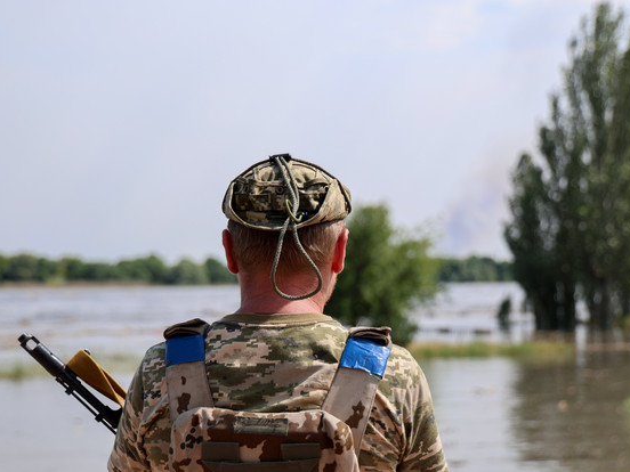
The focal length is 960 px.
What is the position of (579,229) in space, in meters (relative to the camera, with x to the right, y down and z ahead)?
(12.03, -0.29, 43.32)

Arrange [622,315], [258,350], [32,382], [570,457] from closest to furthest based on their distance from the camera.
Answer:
[258,350]
[570,457]
[32,382]
[622,315]

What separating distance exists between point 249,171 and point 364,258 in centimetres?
2801

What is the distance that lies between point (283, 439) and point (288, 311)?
281mm

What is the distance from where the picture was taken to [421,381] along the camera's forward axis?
210 centimetres

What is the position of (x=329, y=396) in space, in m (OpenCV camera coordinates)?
(0.03, 0.34, 2.01)

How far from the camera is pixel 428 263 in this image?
103 feet

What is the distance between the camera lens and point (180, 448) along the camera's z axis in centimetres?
202

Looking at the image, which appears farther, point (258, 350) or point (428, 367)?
point (428, 367)

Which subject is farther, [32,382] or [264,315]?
[32,382]

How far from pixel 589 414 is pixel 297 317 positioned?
16.5 meters

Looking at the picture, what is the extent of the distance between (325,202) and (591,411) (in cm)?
1706

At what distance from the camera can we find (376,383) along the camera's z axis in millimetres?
2008

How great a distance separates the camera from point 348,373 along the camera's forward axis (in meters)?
2.02

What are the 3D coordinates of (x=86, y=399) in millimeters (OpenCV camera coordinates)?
(-644, 461, 2700)

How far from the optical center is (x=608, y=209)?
42644 millimetres

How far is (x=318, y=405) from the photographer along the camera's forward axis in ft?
6.66

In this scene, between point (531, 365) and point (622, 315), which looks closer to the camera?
point (531, 365)

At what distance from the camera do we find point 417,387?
207 cm

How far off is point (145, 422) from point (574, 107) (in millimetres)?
42459

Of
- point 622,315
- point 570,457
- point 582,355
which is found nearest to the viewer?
point 570,457

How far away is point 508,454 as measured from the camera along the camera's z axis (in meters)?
13.5

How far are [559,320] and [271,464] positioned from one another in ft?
149
